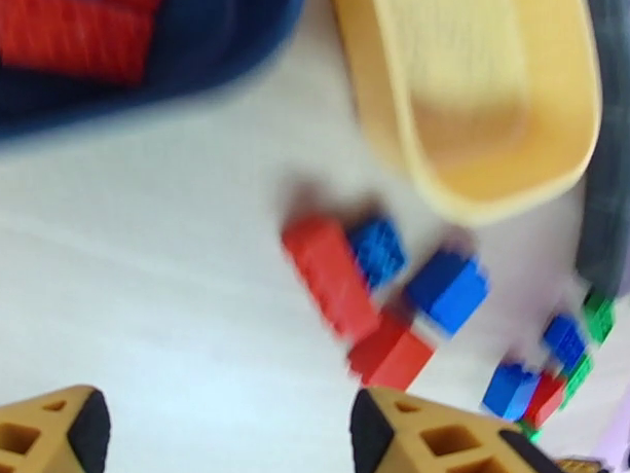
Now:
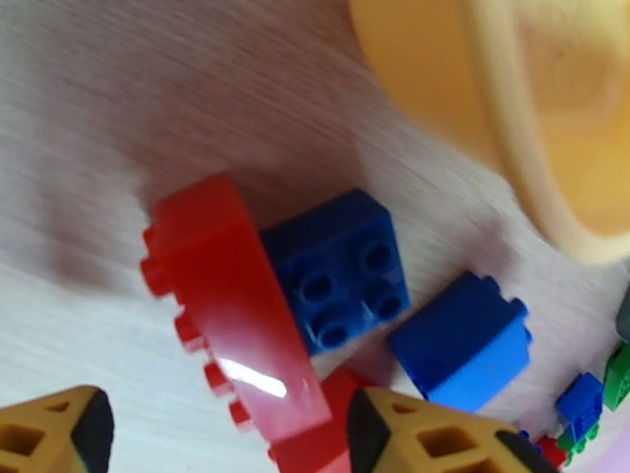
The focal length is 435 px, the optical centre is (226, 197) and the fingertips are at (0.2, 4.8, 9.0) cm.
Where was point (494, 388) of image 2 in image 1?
[467, 312]
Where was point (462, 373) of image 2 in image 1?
[444, 298]
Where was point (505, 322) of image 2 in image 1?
[463, 270]
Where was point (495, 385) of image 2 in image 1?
[467, 310]
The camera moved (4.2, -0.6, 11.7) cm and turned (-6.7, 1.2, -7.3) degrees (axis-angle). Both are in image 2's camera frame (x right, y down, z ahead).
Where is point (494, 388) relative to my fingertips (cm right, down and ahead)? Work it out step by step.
In image 1: (467, 312)
Lens distortion: too large to triangulate
Depth ~ 11.1 cm
Right of the camera ~ 9.0 cm
Down from the camera ~ 6.3 cm
From the fingertips = (right, down, depth) - fingertips = (9.0, 6.3, 11.1) - (0.2, 4.8, 9.0) = (8.8, 1.5, 2.1) cm
If I closed now, would that point be between the fingertips? no
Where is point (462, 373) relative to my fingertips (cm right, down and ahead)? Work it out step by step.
In image 1: (444, 298)
Lens distortion: small
With the camera's turn undone = (444, 298) rotated by (6.7, -1.2, 7.3) degrees = (417, 270)
Disparity in y = 270 - 373 = -103 px
Pixels from centre = 270 - 197 = 73 px
Depth = (focal length * move down - pixels from centre * move ahead) / disparity = (435 * (-0.6) - 73 * 11.7) / (-103) = (-261 - 854.1) / (-103) = -1115.1 / (-103) = 10.8 cm
Right of the camera ~ 7.2 cm
Down from the camera ~ 5.4 cm
From the fingertips = (right, down, depth) - fingertips = (7.2, 5.4, 10.8) - (0.2, 4.8, 9.0) = (7.0, 0.6, 1.8) cm
If I closed now, would that point be between the fingertips? no
